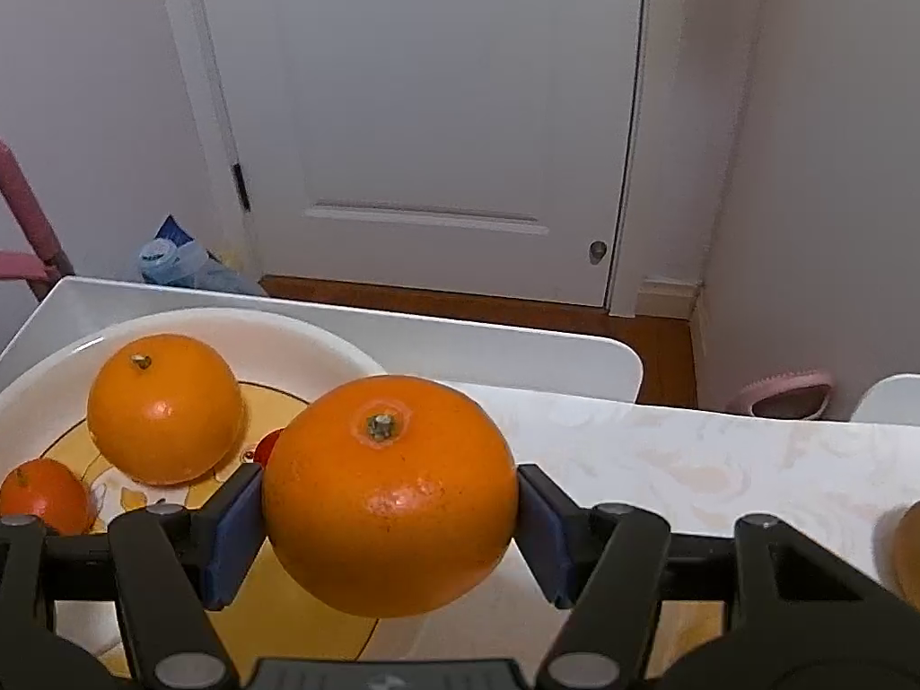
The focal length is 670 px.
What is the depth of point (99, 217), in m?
1.031
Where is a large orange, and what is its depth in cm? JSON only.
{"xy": [392, 489], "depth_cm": 11.4}
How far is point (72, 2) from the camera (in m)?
0.856
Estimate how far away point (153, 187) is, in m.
1.164
